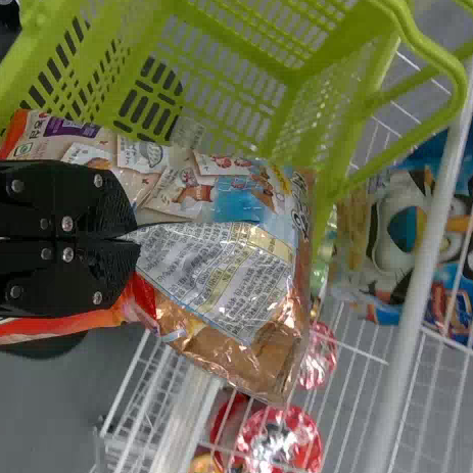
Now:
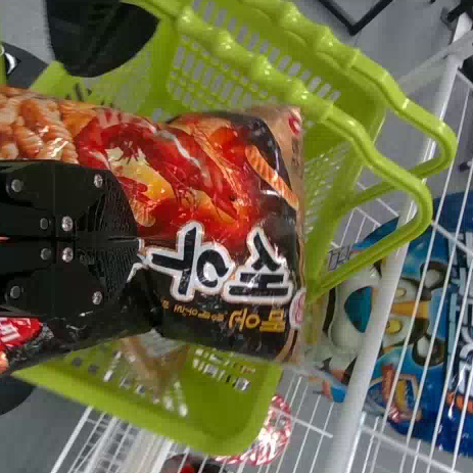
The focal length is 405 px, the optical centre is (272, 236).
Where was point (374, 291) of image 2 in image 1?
[419, 210]
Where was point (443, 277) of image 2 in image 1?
out of view
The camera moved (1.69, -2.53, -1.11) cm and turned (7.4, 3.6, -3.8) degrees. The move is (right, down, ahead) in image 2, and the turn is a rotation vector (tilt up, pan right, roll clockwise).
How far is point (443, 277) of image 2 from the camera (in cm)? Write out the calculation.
Match in image 1: out of view, so can't triangulate
Depth ~ 42.7 cm
